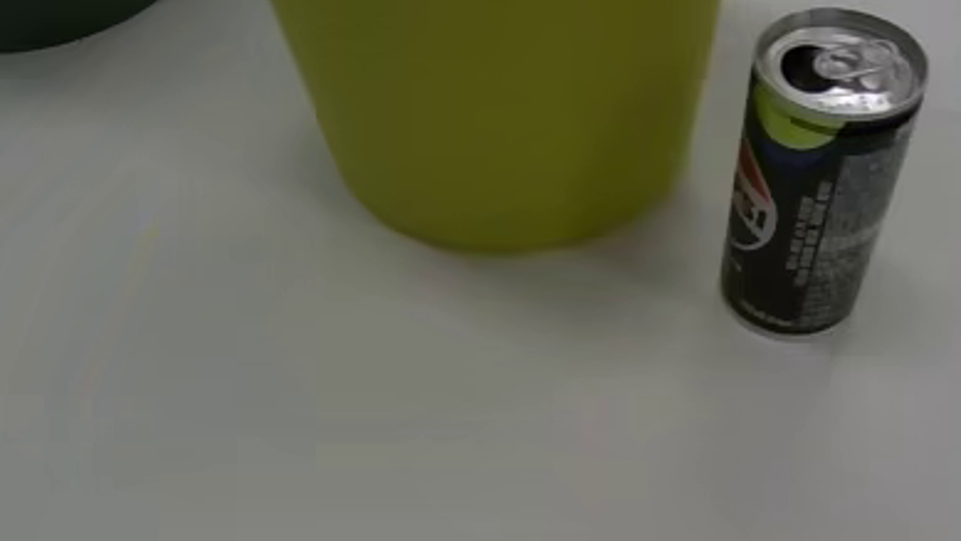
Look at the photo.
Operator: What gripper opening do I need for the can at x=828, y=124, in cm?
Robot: 4.8
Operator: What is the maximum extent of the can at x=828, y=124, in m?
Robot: 0.109
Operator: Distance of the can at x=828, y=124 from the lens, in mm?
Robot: 278
